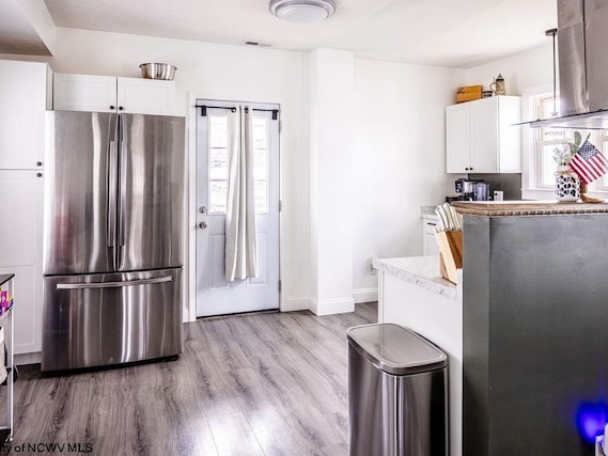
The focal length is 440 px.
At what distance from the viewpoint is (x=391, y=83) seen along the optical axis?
518cm

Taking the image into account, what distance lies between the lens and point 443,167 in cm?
551

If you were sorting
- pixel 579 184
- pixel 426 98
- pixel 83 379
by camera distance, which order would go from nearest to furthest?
pixel 579 184 < pixel 83 379 < pixel 426 98

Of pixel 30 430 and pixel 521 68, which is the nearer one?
pixel 30 430

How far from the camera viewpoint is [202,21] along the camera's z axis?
3750 mm

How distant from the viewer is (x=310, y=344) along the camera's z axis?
3707 mm

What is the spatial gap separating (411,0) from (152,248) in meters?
2.71

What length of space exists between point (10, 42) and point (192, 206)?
194 centimetres

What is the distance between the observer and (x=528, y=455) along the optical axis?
5.26 feet

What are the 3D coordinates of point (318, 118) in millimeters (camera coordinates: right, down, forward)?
(152, -1124, 4488)

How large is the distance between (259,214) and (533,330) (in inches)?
131

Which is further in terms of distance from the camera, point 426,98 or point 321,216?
point 426,98

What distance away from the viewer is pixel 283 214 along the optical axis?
4676mm

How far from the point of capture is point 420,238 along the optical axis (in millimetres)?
5414

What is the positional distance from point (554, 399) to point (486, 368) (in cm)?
35

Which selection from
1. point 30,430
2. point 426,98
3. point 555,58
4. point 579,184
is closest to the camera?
point 579,184

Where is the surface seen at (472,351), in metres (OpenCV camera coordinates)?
(0.60, 0.44, 1.58)

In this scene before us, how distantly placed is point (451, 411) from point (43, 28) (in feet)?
12.4

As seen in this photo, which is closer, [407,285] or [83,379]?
[407,285]

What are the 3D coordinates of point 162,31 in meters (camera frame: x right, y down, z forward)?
(-1.29, -1.79, 3.98)

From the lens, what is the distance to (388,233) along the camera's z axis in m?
5.24

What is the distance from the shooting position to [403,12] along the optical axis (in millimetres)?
3566

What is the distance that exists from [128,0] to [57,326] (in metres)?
2.46
